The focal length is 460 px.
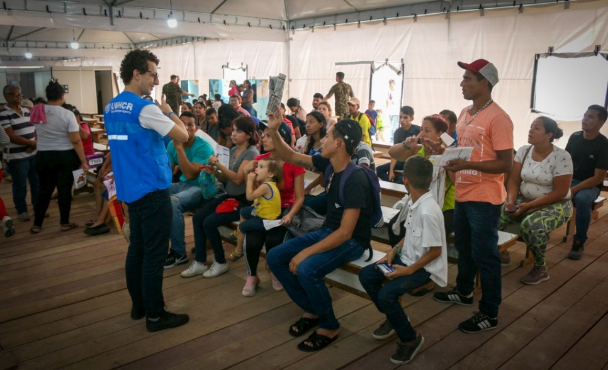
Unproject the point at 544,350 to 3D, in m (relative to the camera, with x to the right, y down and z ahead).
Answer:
(1.38, 0.95, 2.65)

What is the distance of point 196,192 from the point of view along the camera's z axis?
4.11m

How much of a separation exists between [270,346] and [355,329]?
22.2 inches

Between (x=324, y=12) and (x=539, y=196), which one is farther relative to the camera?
(x=324, y=12)

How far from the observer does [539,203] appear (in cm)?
373

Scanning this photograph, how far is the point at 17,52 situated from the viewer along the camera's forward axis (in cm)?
1672

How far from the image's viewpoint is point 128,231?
3.65 metres

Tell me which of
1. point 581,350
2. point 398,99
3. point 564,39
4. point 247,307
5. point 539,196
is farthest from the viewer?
point 398,99

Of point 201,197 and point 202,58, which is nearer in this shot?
point 201,197

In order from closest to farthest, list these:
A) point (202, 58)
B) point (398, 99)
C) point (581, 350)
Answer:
point (581, 350), point (398, 99), point (202, 58)

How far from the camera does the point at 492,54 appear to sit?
8.01 meters

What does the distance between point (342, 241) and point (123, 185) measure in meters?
1.31

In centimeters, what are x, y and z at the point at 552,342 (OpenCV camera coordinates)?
(148, 94, 273)

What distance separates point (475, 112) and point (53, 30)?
1698 centimetres

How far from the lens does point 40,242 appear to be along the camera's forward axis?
4637 millimetres

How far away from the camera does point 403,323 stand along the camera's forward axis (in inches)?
98.6

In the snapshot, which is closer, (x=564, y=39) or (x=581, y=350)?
(x=581, y=350)

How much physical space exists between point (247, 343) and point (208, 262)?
1401 mm

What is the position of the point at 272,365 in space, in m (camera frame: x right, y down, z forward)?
(-0.17, 0.98, 2.51)

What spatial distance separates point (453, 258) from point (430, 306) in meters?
0.42

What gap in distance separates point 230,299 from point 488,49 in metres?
6.83

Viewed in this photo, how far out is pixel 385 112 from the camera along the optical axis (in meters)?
10.1

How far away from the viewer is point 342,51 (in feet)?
35.2
